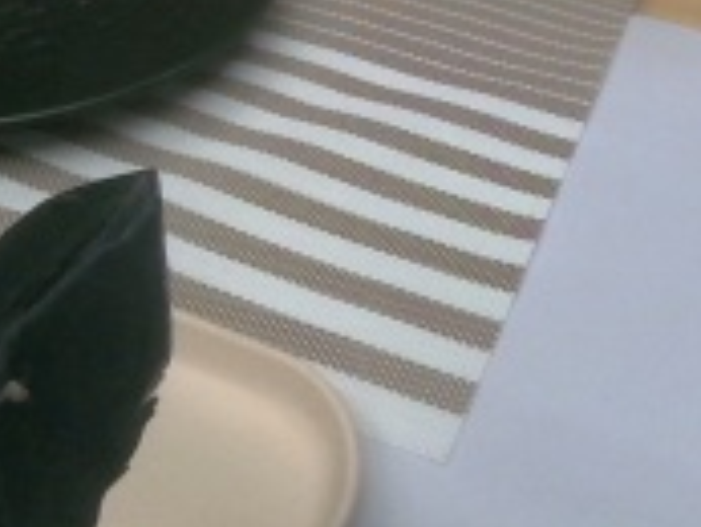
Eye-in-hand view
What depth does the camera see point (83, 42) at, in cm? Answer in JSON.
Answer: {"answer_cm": 32.2}
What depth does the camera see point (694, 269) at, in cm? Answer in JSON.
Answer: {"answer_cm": 26.4}
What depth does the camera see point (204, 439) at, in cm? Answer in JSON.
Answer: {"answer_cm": 22.1}
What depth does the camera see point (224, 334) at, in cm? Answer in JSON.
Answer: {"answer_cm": 23.0}
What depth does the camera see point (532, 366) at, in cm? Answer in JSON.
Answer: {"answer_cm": 24.0}
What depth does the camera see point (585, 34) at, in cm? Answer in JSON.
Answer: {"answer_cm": 35.7}
